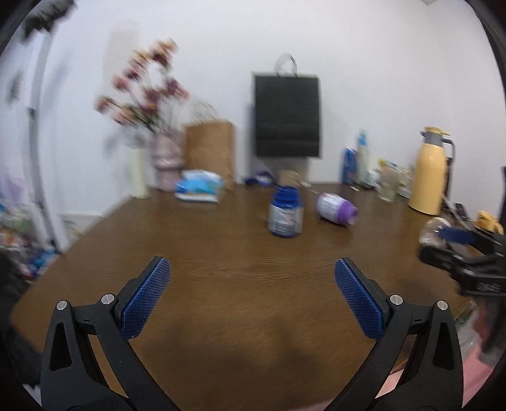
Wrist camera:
To shift a zoomed-in viewing window from the pink vase over to the blue bottle at (285, 213), would the window move left or right? Right
Looking from the camera, should the label 'the blue bottle at (285, 213) is on the right of the pink vase' be rejected? No
First claim: the blue bottle at (285, 213) is closer to the camera than the pink vase. Second claim: the pink vase is closer to the camera than the blue bottle at (285, 213). Which should be accepted, the second claim or the first claim? The first claim
